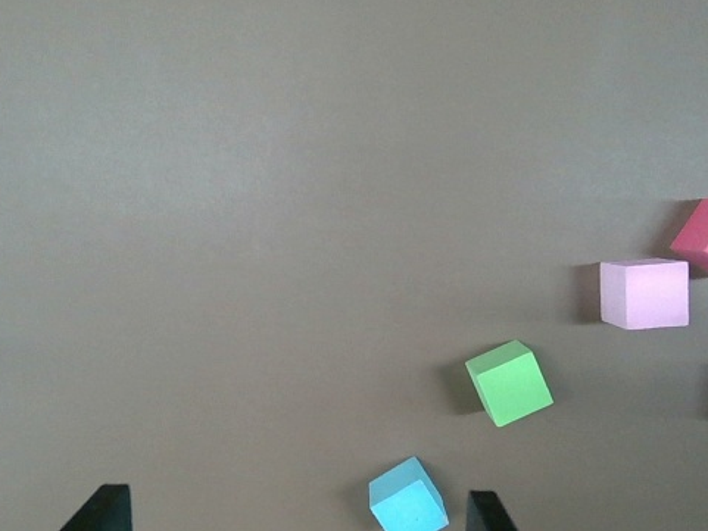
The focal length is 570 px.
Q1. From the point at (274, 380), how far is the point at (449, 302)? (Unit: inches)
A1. 8.2 in

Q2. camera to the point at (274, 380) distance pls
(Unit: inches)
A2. 24.5 in

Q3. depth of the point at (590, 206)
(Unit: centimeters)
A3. 60.7 cm

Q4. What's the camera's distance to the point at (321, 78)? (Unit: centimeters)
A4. 59.5 cm

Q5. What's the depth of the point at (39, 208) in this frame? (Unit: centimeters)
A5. 60.5 cm

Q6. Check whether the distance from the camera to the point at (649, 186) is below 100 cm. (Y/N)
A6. Y

